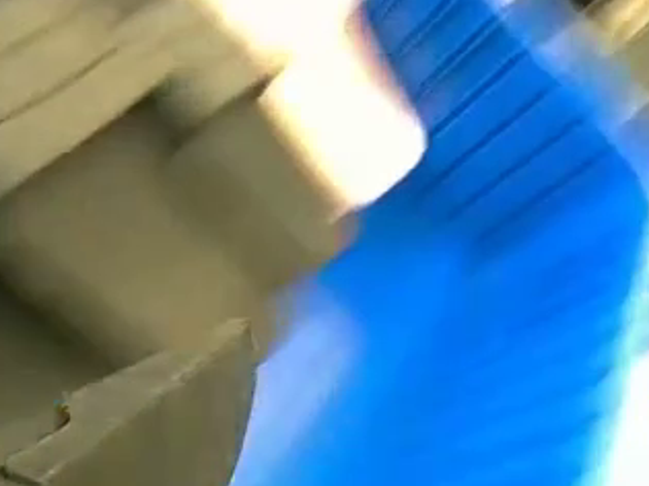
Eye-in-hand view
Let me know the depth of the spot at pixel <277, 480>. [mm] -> ~404 mm
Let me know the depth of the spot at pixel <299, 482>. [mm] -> ~408 mm
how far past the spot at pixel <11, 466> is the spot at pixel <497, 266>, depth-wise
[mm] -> ~466 mm
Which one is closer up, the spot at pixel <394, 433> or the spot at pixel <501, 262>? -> the spot at pixel <394, 433>
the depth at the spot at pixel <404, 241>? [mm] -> ~522 mm
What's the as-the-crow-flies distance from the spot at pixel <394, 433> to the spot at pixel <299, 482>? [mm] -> ~73 mm
